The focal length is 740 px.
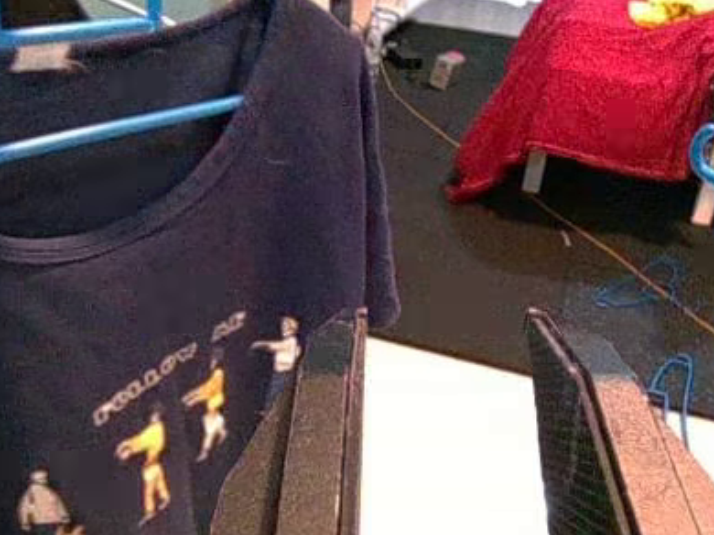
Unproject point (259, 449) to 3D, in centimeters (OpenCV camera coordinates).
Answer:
(-1.0, 1.9, 8.0)

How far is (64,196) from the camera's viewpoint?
0.993ft

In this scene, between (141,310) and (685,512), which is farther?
(141,310)

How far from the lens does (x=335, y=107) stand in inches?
15.11

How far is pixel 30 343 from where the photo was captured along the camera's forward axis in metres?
0.296

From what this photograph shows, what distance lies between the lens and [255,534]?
7.0 cm

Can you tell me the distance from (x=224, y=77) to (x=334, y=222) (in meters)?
0.114

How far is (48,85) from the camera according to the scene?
0.280 meters

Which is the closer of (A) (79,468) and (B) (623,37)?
(A) (79,468)

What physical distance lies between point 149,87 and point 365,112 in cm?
13.7

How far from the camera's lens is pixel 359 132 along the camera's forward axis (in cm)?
40.8

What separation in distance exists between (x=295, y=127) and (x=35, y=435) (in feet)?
0.605

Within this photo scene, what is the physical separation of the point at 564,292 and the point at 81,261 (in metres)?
1.234

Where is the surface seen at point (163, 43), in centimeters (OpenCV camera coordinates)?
(-8.0, -9.4, 30.6)

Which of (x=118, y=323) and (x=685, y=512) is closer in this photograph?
(x=685, y=512)

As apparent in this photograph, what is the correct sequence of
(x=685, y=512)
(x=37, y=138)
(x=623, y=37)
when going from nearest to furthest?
(x=685, y=512), (x=37, y=138), (x=623, y=37)

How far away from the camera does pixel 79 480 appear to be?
1.134ft

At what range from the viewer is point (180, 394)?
1.279 ft

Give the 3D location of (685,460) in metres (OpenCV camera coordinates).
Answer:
(0.034, 0.020, 0.077)

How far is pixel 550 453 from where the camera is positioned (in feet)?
0.296

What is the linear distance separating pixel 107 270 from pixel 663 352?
117.8 cm

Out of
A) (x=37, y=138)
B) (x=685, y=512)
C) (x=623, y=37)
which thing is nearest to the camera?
(x=685, y=512)
